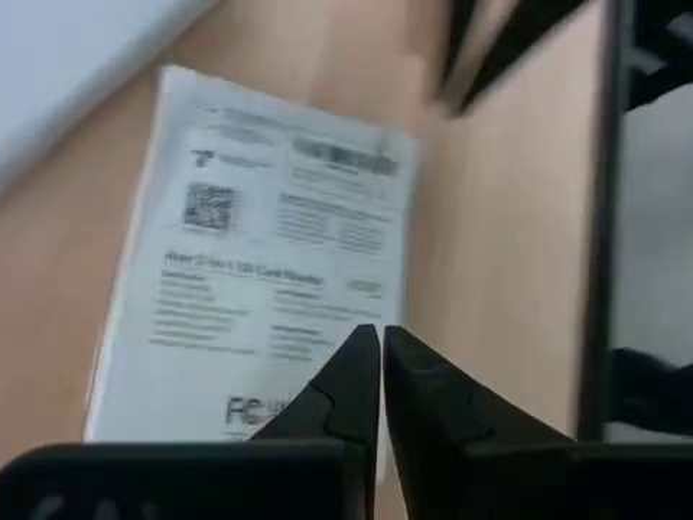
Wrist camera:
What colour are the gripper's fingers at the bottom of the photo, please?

Black

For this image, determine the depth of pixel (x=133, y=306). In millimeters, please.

roughly 137 mm

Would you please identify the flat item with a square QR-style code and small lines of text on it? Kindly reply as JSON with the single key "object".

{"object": "printed packet or booklet"}

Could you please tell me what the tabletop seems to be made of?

Wood or wood-effect material

